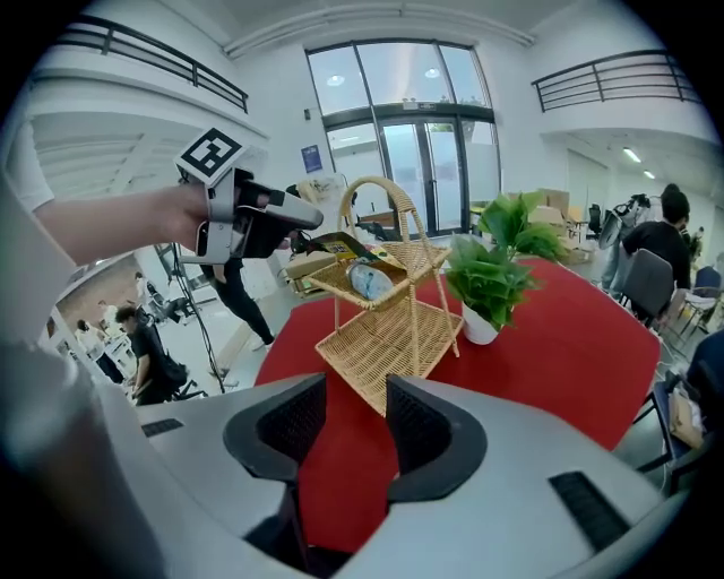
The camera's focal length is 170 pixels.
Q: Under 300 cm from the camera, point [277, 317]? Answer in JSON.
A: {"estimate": true}
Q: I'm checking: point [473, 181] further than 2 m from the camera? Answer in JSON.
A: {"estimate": true}
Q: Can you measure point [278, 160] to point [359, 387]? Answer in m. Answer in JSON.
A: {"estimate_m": 3.478}
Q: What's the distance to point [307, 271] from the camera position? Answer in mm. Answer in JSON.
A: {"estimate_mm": 2112}
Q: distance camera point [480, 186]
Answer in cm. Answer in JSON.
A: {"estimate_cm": 276.0}
